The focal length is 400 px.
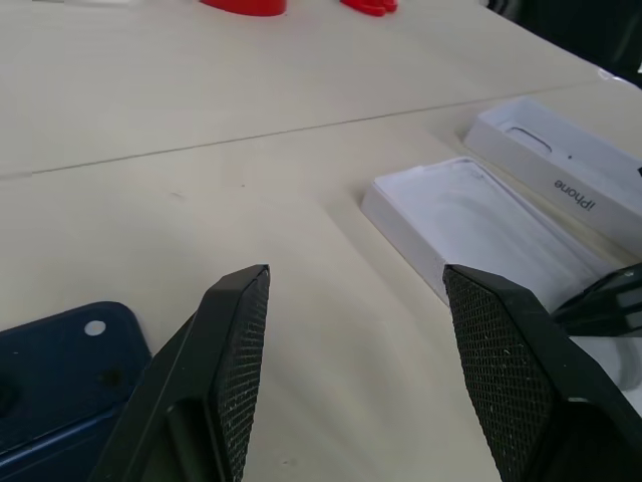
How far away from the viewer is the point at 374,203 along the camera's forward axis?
0.745ft

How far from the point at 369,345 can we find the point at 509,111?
0.957 feet

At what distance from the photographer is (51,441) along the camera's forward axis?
114 millimetres

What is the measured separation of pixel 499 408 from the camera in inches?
2.86

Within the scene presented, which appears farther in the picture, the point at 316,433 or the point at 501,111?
the point at 501,111

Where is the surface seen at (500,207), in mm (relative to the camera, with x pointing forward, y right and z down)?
(255, 115, -23)

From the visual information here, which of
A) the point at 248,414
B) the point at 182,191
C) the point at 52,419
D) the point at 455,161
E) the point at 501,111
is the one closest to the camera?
the point at 248,414

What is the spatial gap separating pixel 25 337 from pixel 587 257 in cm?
28.9

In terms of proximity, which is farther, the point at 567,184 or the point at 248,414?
the point at 567,184

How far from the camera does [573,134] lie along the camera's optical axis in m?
0.355

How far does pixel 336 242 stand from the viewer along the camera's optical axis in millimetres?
217

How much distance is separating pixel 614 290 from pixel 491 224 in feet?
0.259

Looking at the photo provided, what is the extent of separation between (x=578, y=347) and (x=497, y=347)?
14mm

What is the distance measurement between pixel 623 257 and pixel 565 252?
69 mm

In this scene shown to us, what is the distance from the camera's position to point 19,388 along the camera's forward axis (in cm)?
12.0

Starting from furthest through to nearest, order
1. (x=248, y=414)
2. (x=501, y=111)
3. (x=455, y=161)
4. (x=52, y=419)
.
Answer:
1. (x=501, y=111)
2. (x=455, y=161)
3. (x=52, y=419)
4. (x=248, y=414)

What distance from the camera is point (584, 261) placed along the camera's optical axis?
23.9 centimetres

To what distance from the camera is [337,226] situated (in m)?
0.226

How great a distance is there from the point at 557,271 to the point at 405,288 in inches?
3.88

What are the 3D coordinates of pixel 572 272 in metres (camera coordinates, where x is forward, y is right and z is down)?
(0.230, 0.147, 0.017)

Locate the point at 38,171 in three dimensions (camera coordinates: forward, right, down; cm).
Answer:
(19.4, -14.3, -3.6)

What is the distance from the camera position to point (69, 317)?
0.453 feet

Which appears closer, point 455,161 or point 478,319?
point 478,319
